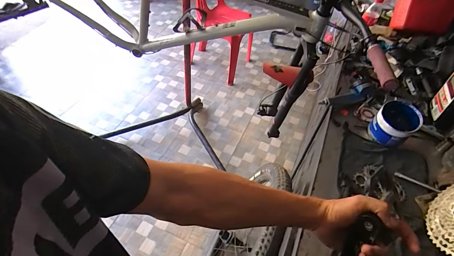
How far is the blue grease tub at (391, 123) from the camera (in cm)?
73.3
